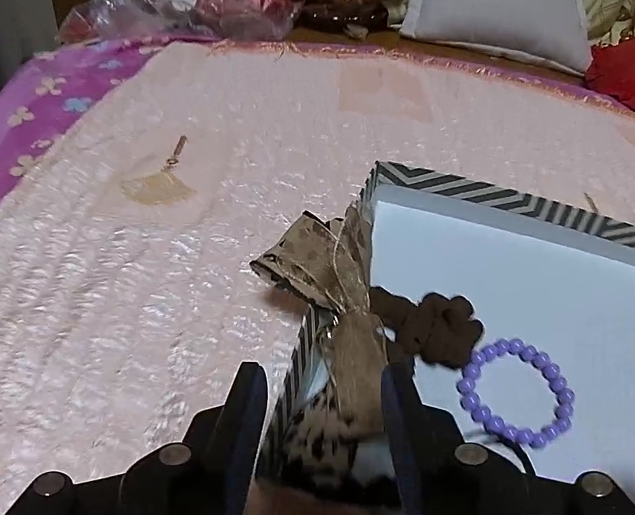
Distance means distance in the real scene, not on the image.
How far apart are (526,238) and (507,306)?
71mm

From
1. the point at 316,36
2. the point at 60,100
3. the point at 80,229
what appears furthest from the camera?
the point at 316,36

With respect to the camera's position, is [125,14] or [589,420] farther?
[125,14]

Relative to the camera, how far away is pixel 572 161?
0.38m

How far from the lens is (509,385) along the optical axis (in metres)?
0.21

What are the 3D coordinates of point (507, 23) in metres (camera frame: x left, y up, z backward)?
(-0.366, 0.459, -0.680)

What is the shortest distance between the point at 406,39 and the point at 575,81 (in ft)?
1.12

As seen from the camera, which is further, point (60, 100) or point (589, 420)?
point (60, 100)

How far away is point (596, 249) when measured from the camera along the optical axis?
27.8cm

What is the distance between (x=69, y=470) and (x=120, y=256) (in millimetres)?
155

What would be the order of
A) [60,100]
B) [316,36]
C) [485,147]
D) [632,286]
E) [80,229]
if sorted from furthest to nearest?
[316,36] → [60,100] → [485,147] → [80,229] → [632,286]

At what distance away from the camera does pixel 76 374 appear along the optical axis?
217mm

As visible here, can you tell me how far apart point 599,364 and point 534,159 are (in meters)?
0.23

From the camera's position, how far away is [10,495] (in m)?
0.16

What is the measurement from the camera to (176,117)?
419 mm

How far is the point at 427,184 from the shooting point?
29.5 centimetres

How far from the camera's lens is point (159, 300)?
257 millimetres

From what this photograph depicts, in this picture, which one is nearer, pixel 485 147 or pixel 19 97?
pixel 485 147

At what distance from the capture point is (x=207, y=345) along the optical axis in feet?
0.77

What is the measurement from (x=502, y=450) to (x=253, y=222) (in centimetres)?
22.2

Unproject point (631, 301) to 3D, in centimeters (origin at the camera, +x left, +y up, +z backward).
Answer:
(-22.9, -3.1, -25.0)

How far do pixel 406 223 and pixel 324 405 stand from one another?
16.7 cm

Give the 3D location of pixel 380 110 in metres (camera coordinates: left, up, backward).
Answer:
(-0.066, 0.156, -0.431)
